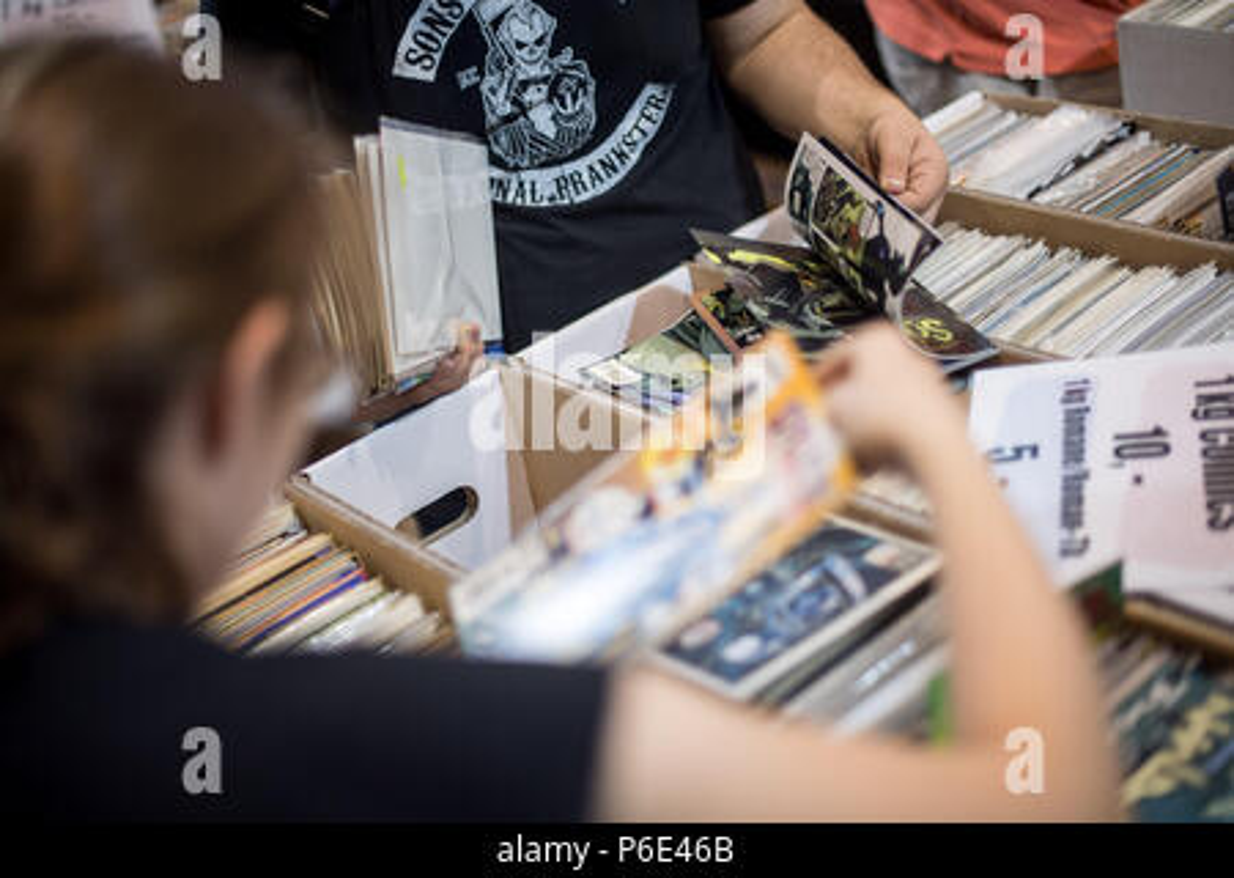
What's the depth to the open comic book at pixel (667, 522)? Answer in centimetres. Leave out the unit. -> 91
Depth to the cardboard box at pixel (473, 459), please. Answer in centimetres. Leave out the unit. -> 139
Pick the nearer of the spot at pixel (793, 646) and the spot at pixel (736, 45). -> spot at pixel (793, 646)
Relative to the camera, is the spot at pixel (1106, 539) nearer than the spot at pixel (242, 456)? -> no
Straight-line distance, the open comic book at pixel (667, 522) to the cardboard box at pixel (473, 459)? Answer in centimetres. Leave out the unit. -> 51
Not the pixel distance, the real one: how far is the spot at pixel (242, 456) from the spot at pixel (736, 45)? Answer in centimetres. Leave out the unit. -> 96
